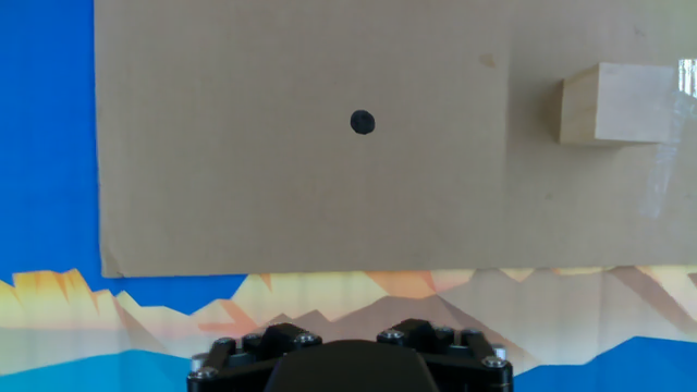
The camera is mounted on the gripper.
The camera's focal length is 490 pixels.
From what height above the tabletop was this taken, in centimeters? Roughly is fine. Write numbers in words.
forty-four centimetres
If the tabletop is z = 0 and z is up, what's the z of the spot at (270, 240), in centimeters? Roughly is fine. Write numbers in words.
zero centimetres
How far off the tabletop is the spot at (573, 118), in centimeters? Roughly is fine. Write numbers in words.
three centimetres
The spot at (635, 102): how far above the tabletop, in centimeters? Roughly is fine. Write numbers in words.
six centimetres
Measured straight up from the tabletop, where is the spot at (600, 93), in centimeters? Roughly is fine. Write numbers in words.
six centimetres
